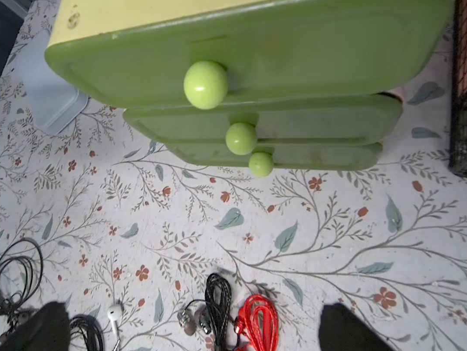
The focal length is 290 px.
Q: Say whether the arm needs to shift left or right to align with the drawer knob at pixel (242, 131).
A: I'm going with right.
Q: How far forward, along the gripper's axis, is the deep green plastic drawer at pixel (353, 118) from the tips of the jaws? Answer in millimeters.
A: Looks like 108 millimeters.
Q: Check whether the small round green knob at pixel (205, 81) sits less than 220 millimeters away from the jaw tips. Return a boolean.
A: True
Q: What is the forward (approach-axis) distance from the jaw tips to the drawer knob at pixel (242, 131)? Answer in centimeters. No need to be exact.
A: Close to 13 centimeters.
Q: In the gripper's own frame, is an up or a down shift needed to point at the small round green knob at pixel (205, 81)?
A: It's up.
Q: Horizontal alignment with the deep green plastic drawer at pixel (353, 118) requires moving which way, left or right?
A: Going by the photo, right.
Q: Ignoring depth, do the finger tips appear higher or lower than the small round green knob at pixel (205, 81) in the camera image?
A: In the camera image, the finger tips appear lower than the small round green knob at pixel (205, 81).
